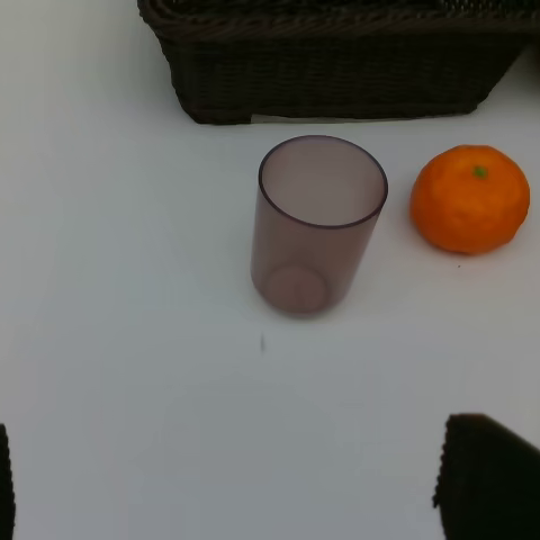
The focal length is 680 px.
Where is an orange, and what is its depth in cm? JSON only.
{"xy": [471, 194], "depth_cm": 43.2}
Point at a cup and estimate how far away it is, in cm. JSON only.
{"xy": [324, 188], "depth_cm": 39.5}
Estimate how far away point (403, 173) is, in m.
0.500
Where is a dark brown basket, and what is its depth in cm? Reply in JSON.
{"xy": [291, 59], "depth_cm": 47.2}
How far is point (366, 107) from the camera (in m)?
0.517
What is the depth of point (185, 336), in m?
0.423
